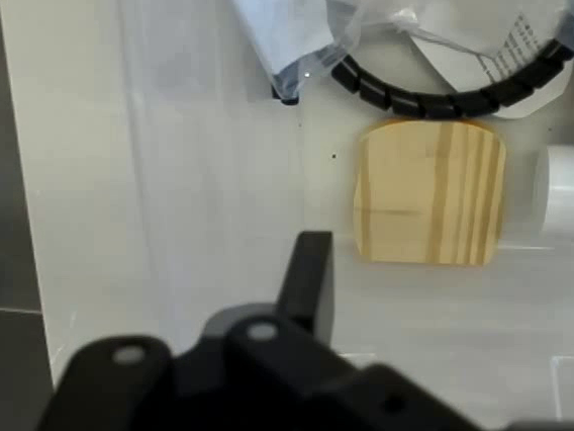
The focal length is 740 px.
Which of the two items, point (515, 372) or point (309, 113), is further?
point (515, 372)

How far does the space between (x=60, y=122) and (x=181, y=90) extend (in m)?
0.056

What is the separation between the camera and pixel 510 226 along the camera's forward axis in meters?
0.334

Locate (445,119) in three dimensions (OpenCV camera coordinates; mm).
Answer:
(67, -40, 304)

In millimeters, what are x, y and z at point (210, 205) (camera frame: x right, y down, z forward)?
(-34, -5, 346)

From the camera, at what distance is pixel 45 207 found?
0.356m

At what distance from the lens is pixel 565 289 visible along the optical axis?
346 millimetres

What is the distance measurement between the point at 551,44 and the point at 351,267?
14.0 centimetres

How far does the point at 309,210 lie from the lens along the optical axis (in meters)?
0.342

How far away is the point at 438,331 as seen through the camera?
36.8 centimetres

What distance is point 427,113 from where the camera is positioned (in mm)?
302

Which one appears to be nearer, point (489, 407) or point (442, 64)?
point (442, 64)

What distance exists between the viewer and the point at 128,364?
0.109 meters

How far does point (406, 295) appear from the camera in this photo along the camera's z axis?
360 millimetres

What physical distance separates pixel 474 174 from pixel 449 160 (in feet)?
0.044

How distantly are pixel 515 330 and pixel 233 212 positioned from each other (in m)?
0.150

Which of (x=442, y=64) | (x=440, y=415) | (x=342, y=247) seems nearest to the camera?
(x=440, y=415)

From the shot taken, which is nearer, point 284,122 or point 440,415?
point 440,415

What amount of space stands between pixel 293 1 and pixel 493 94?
0.302 ft

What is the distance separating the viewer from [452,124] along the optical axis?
0.305 m

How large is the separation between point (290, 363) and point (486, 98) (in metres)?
0.213

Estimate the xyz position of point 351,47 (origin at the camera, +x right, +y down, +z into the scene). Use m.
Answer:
(0.025, -0.064, 0.280)

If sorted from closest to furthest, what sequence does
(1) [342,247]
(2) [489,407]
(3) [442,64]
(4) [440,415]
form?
(4) [440,415]
(3) [442,64]
(1) [342,247]
(2) [489,407]
